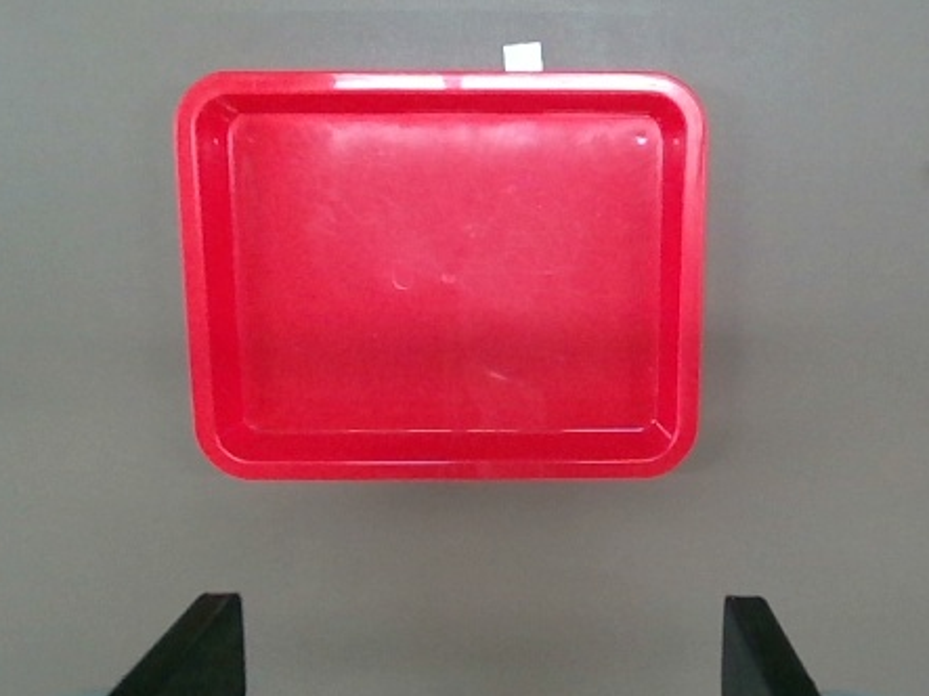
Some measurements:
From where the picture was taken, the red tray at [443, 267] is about 545 millimeters away.
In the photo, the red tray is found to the left of the gripper.
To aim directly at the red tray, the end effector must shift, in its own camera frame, up.
